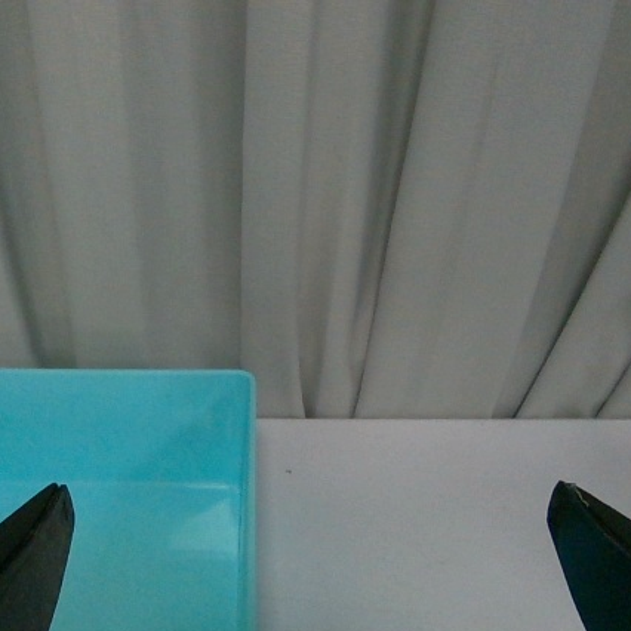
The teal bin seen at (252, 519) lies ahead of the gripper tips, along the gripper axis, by 14.5 cm.
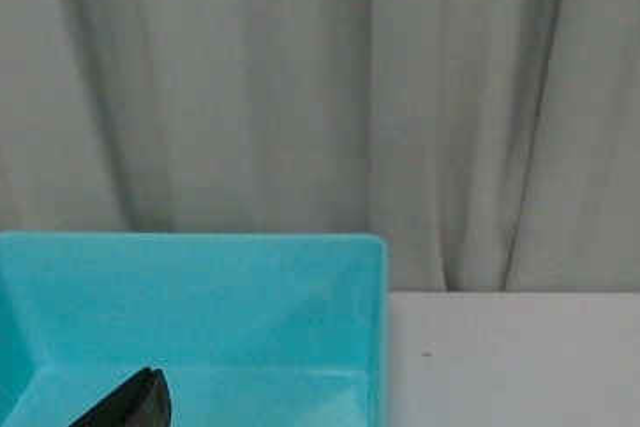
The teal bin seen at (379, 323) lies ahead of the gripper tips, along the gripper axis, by 21.6 cm.
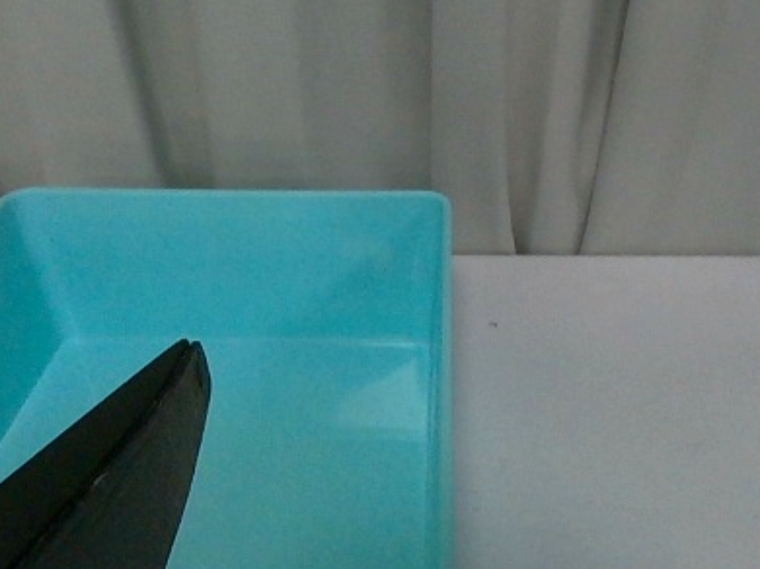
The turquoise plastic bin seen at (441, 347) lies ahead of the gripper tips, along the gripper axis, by 17.4 cm.
